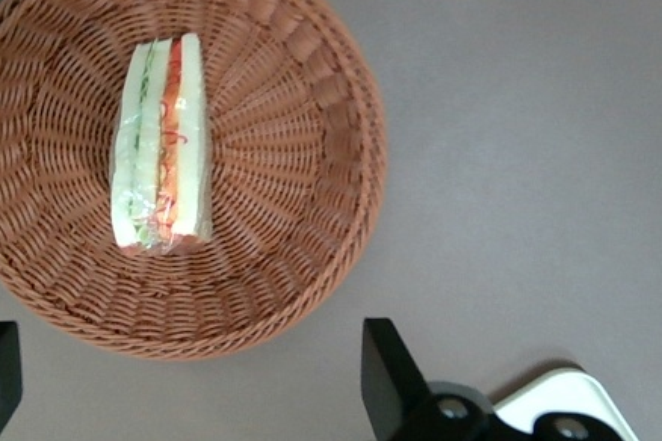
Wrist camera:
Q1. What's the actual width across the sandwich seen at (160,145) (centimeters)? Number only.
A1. 5.9

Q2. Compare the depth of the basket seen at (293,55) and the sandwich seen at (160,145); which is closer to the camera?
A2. sandwich

